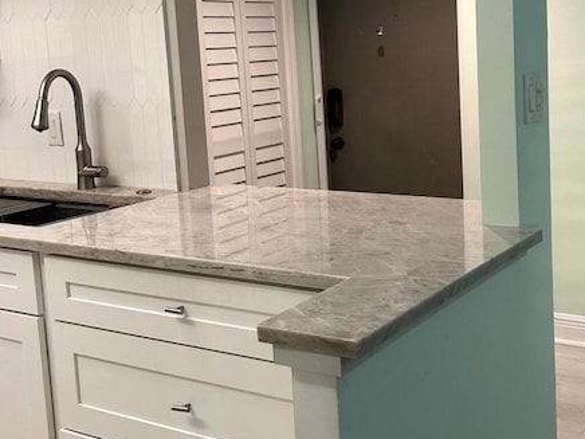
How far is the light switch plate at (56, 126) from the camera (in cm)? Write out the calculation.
Opposite edges: (54, 110), (56, 146)
True size ≈ 12.9 cm
Size in pixels = √((56 − 54)² + (146 − 110)²) = 36 px
Focal length ≈ 870 px
Depth = focal length × true size / size in pixels = 870 × 12.9 / 36 = 311.8 cm
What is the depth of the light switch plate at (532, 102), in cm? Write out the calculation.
Opposite edges: (533, 73), (533, 124)
True size ≈ 12.5 cm
Size in pixels = 124 − 73 = 51 px
Depth = focal length × true size / size in pixels = 870 × 12.5 / 51 = 213.2 cm
